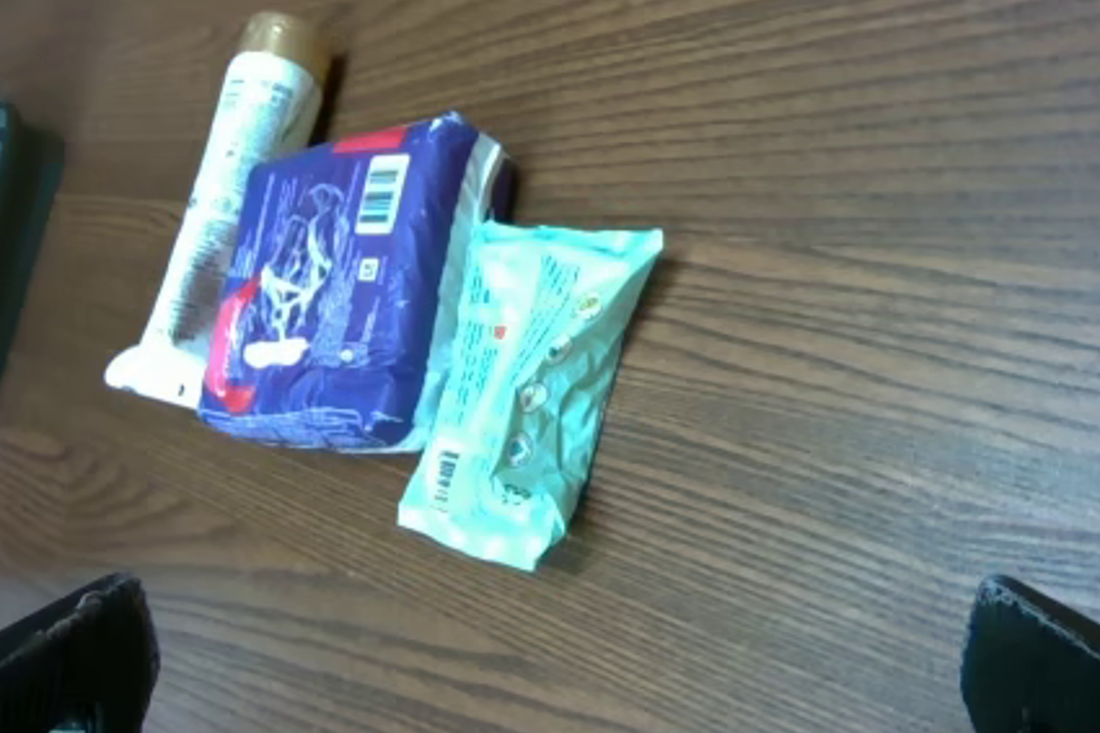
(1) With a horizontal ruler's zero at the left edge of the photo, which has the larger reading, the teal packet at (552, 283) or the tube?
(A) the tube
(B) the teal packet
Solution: B
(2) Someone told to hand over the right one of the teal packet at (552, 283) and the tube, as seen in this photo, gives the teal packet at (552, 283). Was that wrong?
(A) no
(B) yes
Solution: A
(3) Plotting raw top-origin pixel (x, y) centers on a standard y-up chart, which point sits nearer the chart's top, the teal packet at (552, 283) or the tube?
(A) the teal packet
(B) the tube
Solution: A
